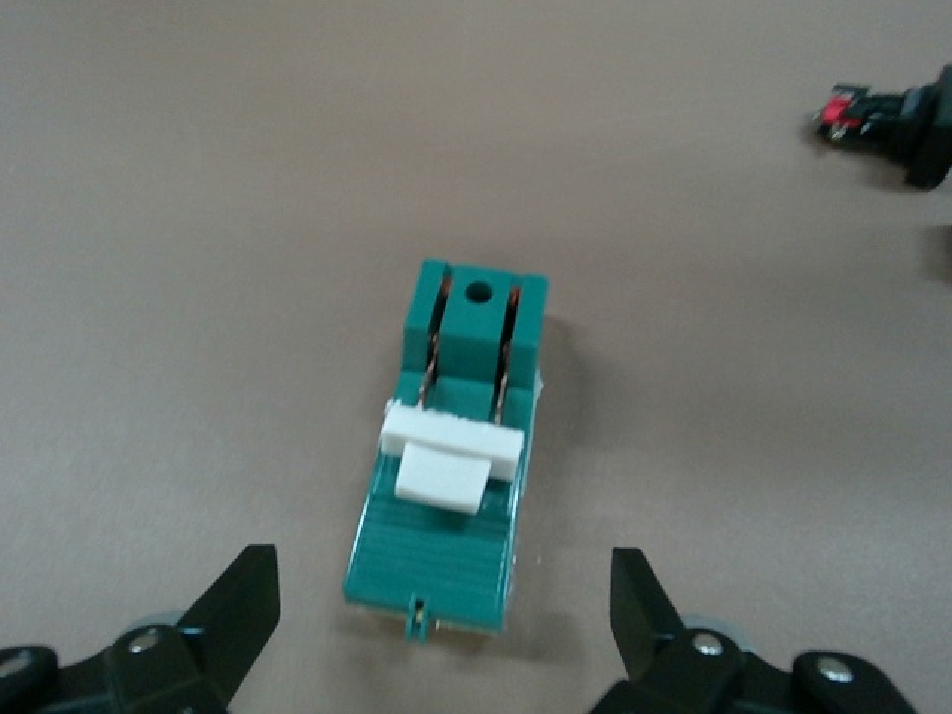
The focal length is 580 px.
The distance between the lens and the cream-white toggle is 15.2cm.
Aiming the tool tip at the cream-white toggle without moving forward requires 0.1cm to the right and 3.8cm up.
